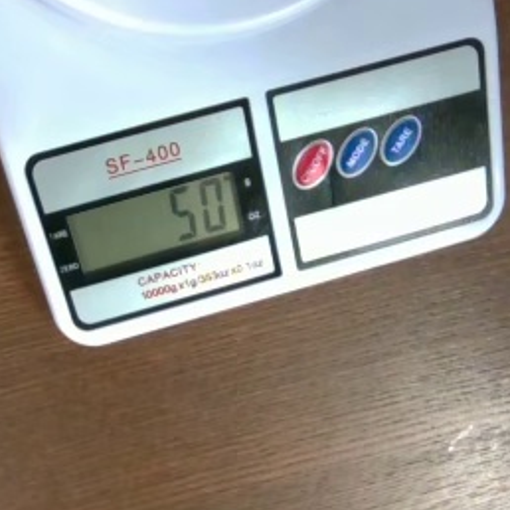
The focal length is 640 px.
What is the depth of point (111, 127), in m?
0.185
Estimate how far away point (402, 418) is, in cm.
23.9
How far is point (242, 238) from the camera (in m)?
0.202
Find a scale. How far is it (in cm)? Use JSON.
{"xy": [382, 202], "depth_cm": 20.4}
